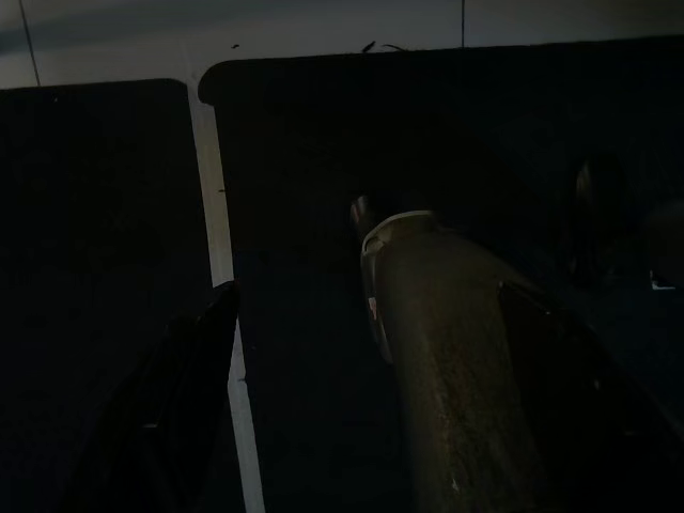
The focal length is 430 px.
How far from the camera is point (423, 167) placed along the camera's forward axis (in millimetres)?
522

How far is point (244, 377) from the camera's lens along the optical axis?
57.5 centimetres

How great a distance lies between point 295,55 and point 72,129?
0.903 ft

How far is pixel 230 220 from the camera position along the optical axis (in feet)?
1.720

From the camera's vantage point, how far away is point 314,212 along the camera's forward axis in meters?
0.525

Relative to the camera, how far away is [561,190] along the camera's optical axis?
0.535 metres

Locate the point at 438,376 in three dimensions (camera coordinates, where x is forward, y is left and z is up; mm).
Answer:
(116, -27, -33)

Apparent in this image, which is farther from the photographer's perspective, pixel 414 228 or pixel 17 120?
pixel 17 120

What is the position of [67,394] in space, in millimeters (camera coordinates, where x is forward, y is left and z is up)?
(571, 365, -185)

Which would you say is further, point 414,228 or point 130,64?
point 130,64

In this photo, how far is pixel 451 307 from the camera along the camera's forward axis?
0.427ft

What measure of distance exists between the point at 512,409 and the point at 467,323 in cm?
2.9

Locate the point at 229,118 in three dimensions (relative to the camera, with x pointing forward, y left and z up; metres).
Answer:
(0.498, 0.129, 0.161)

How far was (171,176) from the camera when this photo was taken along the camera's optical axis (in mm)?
510

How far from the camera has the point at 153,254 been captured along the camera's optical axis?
1.742ft

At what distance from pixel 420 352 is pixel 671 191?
0.568 m

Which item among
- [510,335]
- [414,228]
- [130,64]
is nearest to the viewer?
[510,335]

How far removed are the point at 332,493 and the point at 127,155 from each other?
1.722 ft

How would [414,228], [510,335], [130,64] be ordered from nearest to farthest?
1. [510,335]
2. [414,228]
3. [130,64]

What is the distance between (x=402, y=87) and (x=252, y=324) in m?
0.346

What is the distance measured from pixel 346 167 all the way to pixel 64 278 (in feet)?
1.246

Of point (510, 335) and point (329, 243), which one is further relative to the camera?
point (329, 243)

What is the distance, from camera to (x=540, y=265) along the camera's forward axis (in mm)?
552
